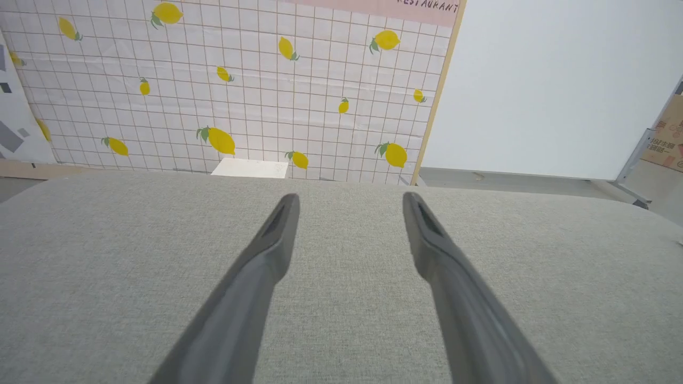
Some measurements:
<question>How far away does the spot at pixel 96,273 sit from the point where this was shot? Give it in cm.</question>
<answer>22.5 cm.</answer>
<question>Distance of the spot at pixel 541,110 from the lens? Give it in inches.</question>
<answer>42.1 in.</answer>
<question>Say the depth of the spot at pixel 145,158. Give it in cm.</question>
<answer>88.6 cm.</answer>
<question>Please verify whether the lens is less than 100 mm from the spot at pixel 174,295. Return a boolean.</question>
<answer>False</answer>
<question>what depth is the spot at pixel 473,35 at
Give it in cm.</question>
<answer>91.2 cm.</answer>
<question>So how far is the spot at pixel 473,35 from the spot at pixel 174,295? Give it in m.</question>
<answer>1.112 m.</answer>
